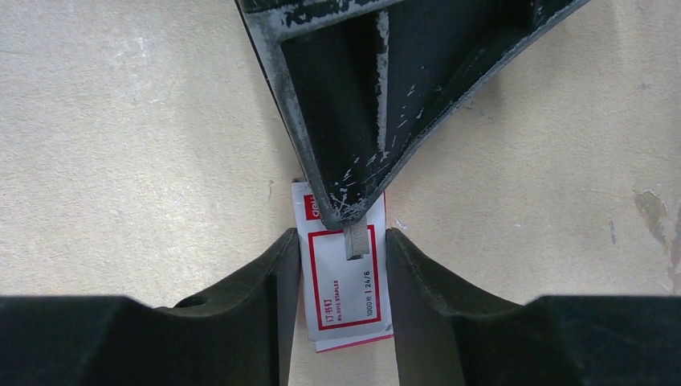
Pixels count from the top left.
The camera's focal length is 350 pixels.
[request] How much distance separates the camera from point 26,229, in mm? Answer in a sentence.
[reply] From the lens, point 26,229 is about 138 millimetres away.
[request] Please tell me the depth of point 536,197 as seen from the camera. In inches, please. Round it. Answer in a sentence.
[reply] In this image, the depth of point 536,197 is roughly 7 inches.
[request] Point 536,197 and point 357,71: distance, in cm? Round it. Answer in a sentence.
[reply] The straight-line distance between point 536,197 and point 357,71 is 13 centimetres.
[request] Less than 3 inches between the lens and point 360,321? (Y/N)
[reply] N
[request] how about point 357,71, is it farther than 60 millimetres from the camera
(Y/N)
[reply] Y
